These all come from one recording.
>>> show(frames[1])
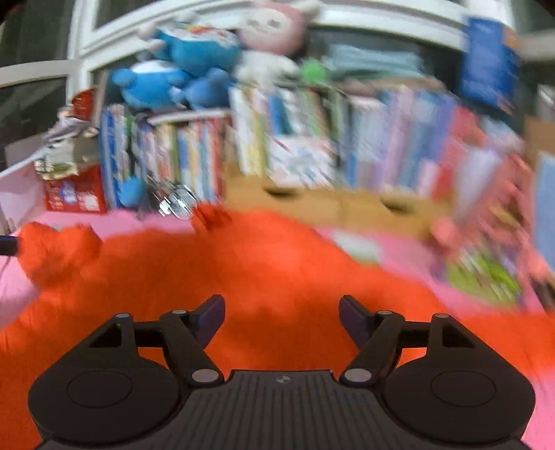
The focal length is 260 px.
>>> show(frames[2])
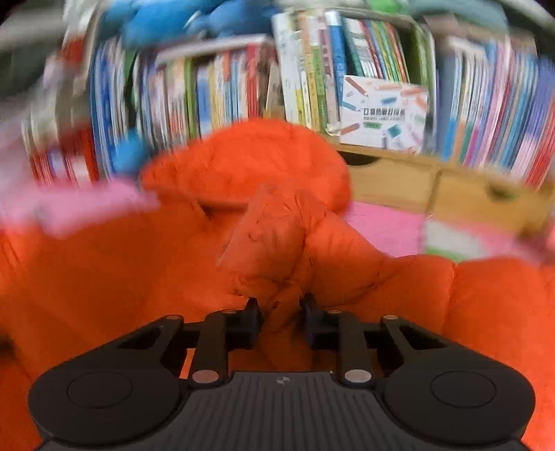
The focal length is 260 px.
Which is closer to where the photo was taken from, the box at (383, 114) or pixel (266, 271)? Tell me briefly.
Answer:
Pixel (266, 271), I think.
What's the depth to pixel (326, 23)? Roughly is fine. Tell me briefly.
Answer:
It's roughly 0.30 m from the lens.
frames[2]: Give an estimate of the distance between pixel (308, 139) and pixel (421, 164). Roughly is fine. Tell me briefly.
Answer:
0.16 m
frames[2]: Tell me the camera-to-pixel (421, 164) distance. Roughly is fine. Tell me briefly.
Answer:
It's roughly 0.31 m from the lens.
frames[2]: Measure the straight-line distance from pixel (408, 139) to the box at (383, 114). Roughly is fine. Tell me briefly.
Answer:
Best guess: 0.05 m.
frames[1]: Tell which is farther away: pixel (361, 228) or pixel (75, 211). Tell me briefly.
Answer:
Pixel (75, 211).
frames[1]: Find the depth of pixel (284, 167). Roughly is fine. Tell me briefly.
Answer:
Approximately 0.46 m.
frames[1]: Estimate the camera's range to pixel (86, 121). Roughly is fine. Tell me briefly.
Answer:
0.45 m, roughly.
